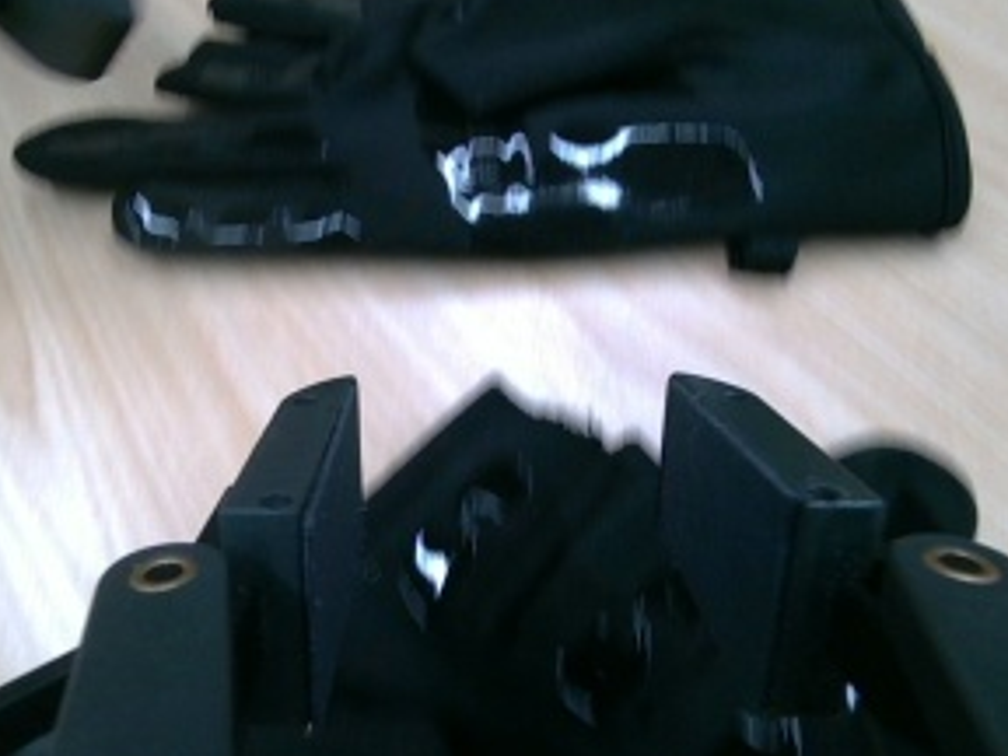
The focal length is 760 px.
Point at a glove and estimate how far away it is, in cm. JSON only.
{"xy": [593, 110], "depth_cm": 17.7}
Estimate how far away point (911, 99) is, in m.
0.18
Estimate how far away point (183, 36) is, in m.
0.21
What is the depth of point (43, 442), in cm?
15.3
